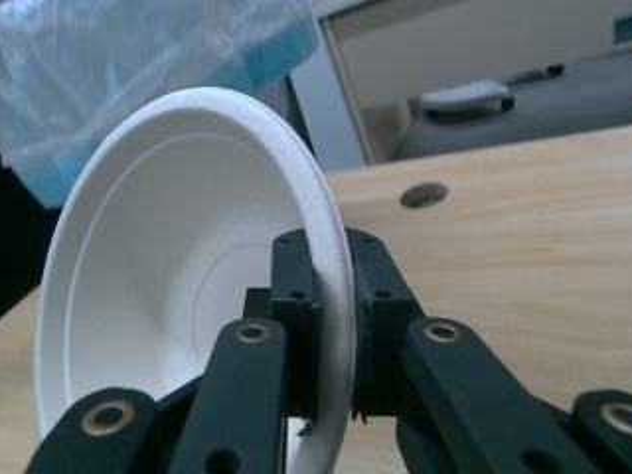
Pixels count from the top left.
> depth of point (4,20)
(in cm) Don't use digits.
Twenty centimetres
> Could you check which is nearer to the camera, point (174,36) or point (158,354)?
Point (158,354)
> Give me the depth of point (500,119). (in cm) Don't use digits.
One hundred eighty-seven centimetres
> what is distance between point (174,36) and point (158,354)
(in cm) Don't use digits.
Sixteen centimetres
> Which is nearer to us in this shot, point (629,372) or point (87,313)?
Point (87,313)
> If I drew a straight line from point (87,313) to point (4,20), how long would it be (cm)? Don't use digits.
Fifteen centimetres
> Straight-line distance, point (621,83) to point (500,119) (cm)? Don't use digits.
Forty-four centimetres
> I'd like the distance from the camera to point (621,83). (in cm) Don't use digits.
One hundred seventy-five centimetres
